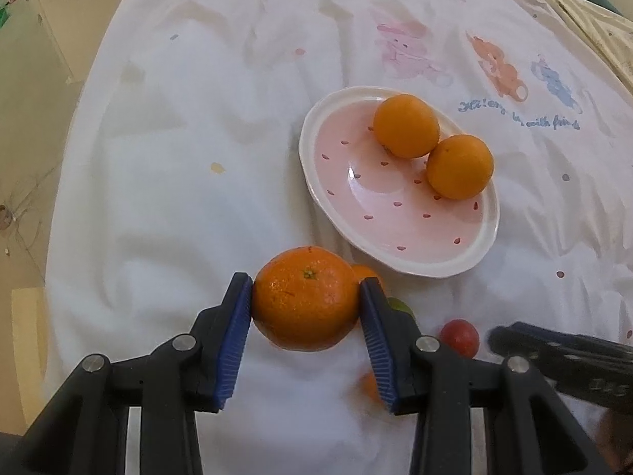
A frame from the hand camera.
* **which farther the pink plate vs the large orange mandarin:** The pink plate.
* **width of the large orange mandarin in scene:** 41 millimetres.
